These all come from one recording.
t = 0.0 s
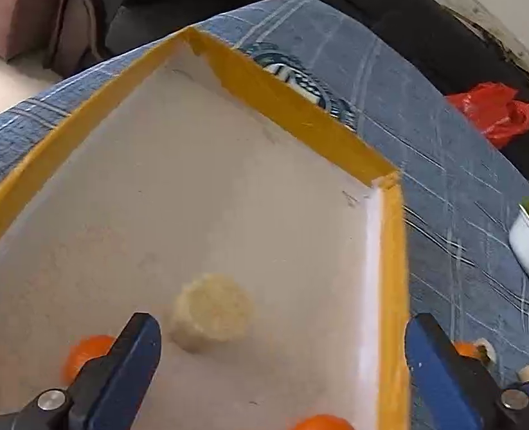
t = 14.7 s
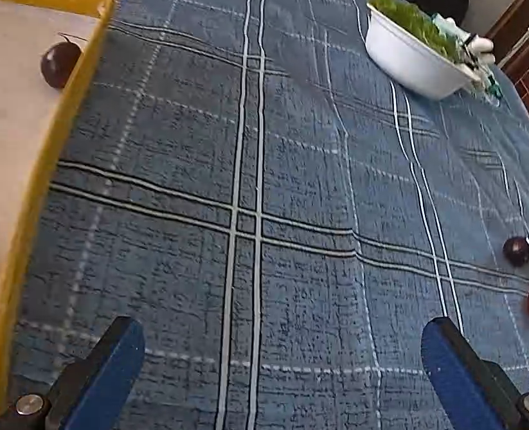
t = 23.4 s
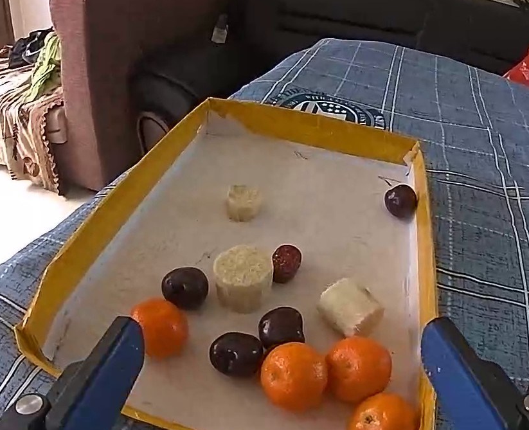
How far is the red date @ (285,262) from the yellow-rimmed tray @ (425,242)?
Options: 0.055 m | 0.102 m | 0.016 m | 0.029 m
0.102 m
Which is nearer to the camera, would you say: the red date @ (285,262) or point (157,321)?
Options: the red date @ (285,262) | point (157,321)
point (157,321)
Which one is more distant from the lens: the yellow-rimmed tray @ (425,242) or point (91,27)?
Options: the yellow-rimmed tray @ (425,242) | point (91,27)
point (91,27)
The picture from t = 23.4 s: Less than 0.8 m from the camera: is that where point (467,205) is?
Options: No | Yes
Yes
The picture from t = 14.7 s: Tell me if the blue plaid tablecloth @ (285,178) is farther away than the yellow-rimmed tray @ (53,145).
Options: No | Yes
Yes
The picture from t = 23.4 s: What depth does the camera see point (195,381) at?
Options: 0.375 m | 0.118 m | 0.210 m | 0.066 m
0.210 m
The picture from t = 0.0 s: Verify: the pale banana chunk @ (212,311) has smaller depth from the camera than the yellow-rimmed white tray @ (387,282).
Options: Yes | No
Yes
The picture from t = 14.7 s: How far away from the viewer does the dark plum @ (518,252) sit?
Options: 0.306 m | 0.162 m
0.306 m
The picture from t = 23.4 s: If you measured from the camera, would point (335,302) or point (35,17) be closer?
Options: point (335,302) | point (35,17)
point (335,302)
